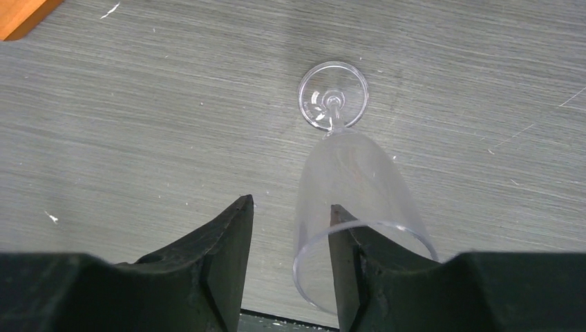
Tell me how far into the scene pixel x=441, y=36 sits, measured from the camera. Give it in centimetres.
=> 26.0
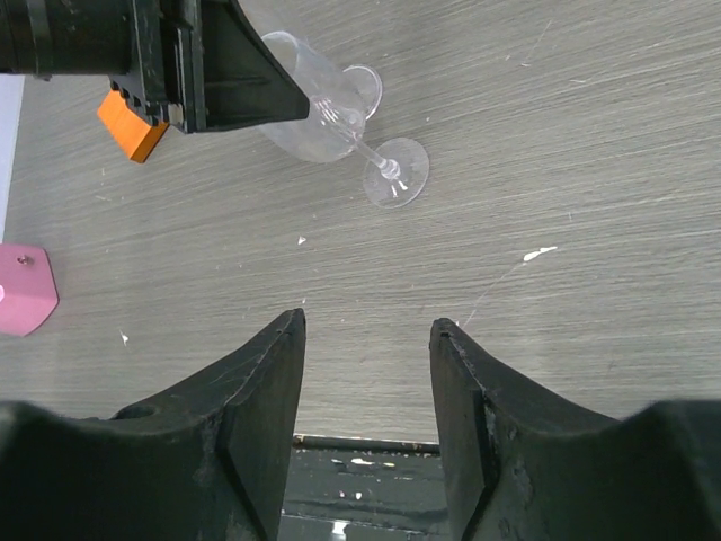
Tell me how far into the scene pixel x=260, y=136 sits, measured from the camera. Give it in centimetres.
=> 55.1
